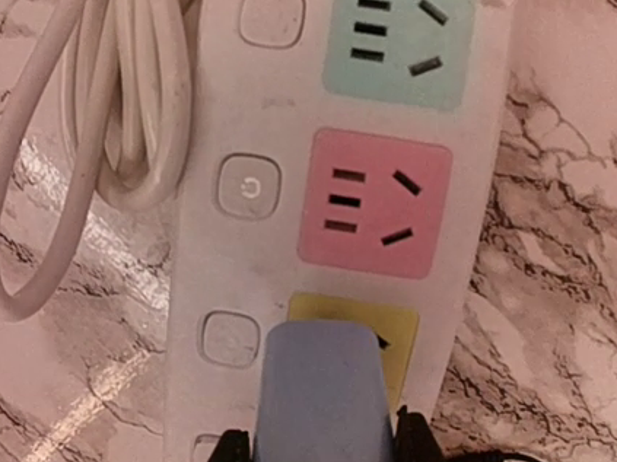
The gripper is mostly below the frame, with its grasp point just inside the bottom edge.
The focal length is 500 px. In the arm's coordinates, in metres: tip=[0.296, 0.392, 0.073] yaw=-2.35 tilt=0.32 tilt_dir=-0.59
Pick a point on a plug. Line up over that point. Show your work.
Plug: pixel (324, 419)
Spot straight below the gripper: (307, 449)
Offset right in the image: about 0.004 m
Offset up in the image: about 0.013 m
Image right, in the arm's axes = (cos(yaw), sin(yaw)) = (cos(-2.35), sin(-2.35)) = (-0.703, -0.711)
Image up, in the arm's axes = (-sin(yaw), cos(yaw)) = (0.711, -0.703)
Move = offset right * image right + offset up * image up = 0.004 * (-0.703, -0.711) + 0.013 * (0.711, -0.703) = (0.006, -0.012) m
Target = tip + move = (0.296, 0.392) + (0.006, -0.012) = (0.302, 0.380) m
Distance to move = sqrt(0.006^2 + (-0.012)^2) = 0.013 m
Lined up to begin with (within 0.02 m)? 0.013 < 0.02, so yes
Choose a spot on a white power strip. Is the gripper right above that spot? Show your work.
White power strip: pixel (223, 67)
Spot straight below the gripper: (307, 449)
Offset right in the image: about -0.021 m
Offset up in the image: about 0.078 m
Image right, in the arm's axes = (cos(yaw), sin(yaw)) = (cos(-2.35), sin(-2.35)) = (-0.703, -0.711)
Image up, in the arm's axes = (-sin(yaw), cos(yaw)) = (0.711, -0.703)
Move = offset right * image right + offset up * image up = -0.021 * (-0.703, -0.711) + 0.078 * (0.711, -0.703) = (0.070, -0.040) m
Target = tip + move = (0.296, 0.392) + (0.070, -0.040) = (0.366, 0.352) m
Distance to move = sqrt(0.070^2 + (-0.040)^2) = 0.081 m
Lined up (within 0.02 m)? 0.081 >= 0.02, so no
